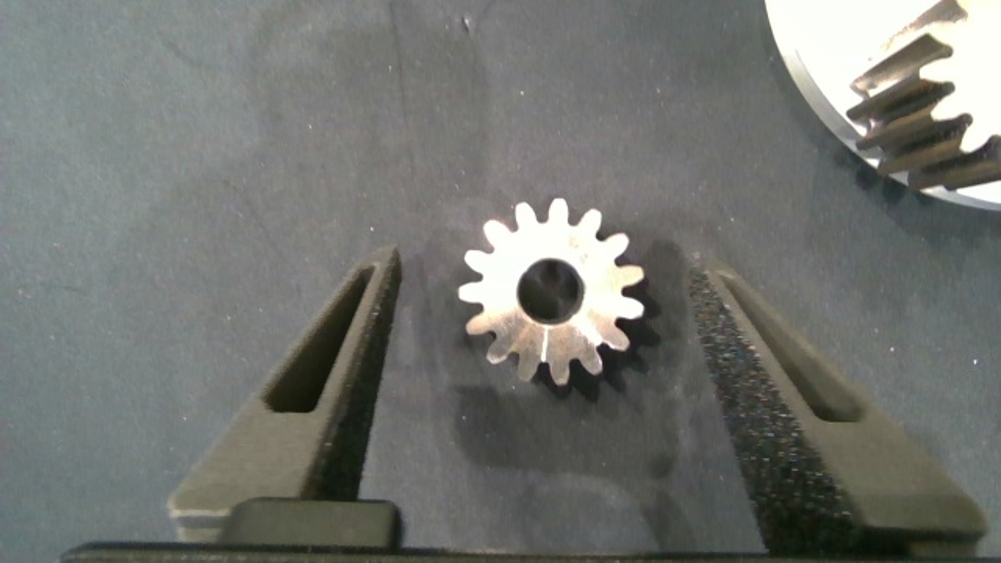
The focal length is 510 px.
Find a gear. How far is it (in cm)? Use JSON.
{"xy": [551, 337], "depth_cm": 11.6}
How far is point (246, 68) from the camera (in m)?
0.145
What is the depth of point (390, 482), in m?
0.144
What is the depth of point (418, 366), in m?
0.143
